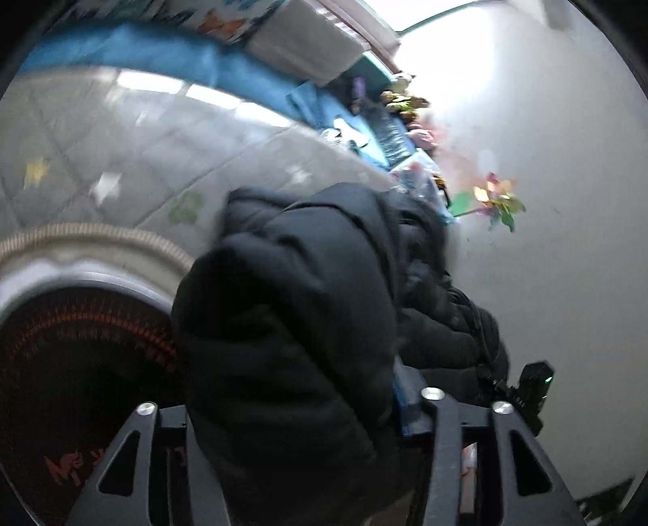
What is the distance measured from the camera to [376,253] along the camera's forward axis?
8.3 centimetres

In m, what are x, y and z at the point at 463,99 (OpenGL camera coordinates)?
(1.183, 1.524, -1.445)

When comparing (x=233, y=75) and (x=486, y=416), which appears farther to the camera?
(x=233, y=75)

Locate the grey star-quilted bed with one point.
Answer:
(122, 162)

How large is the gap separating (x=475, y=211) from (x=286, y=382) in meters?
1.809

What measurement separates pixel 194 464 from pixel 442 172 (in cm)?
213.9

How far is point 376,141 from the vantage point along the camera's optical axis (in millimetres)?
1894

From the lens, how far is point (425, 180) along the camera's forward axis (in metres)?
1.539

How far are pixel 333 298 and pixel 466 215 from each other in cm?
184.4

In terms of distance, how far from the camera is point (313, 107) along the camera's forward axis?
1.279m

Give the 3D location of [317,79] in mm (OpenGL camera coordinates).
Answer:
(-52, 1472, -1405)

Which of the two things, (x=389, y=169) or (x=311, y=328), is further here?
(x=389, y=169)

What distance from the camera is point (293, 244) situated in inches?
2.67

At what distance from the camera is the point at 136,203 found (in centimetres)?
14.9

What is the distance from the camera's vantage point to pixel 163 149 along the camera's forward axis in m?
0.184

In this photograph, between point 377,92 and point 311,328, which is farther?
point 377,92

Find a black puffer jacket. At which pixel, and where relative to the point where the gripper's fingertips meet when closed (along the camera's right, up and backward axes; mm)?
(292, 324), offset (-8, 23, 69)

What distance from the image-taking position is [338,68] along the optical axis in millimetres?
1356

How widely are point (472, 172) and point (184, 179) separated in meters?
1.950
